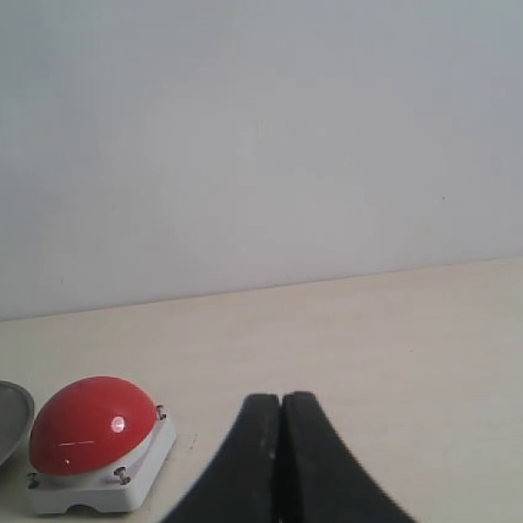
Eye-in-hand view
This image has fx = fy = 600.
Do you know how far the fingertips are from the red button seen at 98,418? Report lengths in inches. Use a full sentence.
The distance from the fingertips to the red button seen at 98,418 is 12.8 in.
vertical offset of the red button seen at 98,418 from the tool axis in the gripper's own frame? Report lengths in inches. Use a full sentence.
For the arm to point straight at the red button seen at 98,418, its up/down shift in gripper coordinates is 6.5 in down.
